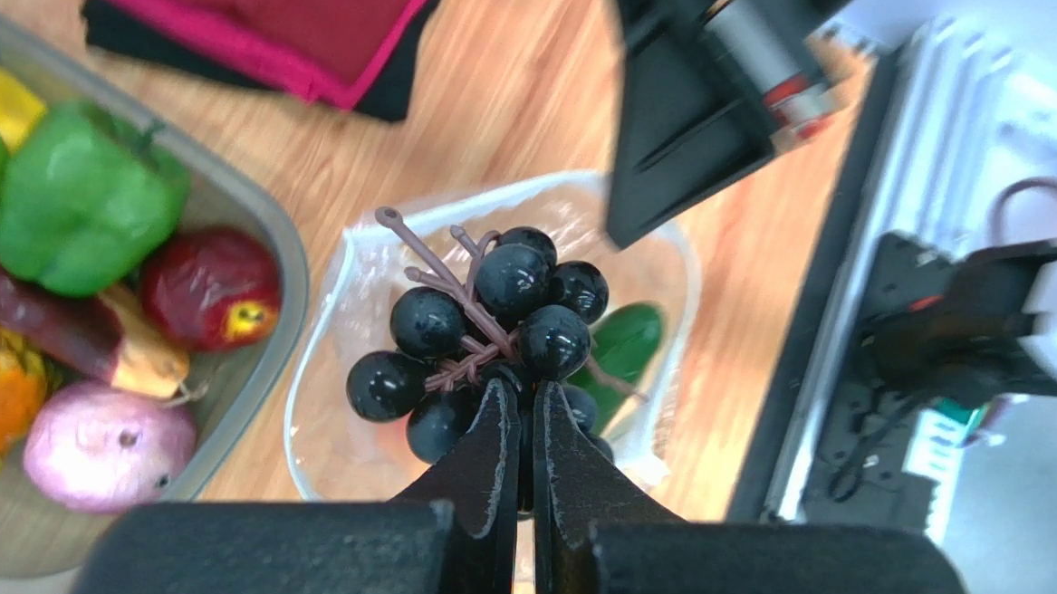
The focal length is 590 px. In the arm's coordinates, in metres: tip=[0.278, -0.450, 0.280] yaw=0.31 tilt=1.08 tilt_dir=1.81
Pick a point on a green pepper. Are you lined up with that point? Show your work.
Green pepper: at (94, 189)
Where the gripper would land if it went straight down: (477, 426)
Gap right in the image ≈ -0.188 m
Gap up in the image ≈ 0.102 m
Image right, in the arm's axes = (cos(yaw), sin(yaw)) = (cos(0.31), sin(0.31)) = (0.952, 0.305)
Image up, in the arm's axes = (-sin(yaw), cos(yaw)) = (-0.305, 0.952)
Move = gap right * image right + gap up * image up = -0.188 * (0.952, 0.305) + 0.102 * (-0.305, 0.952) = (-0.210, 0.040) m
New position = tip + move = (0.278, -0.450) + (-0.210, 0.040) = (0.068, -0.410) m
Distance to move = sqrt((-0.210)^2 + 0.040^2) = 0.214 m
Lined up (within 0.02 m)? 0.214 >= 0.02, so no
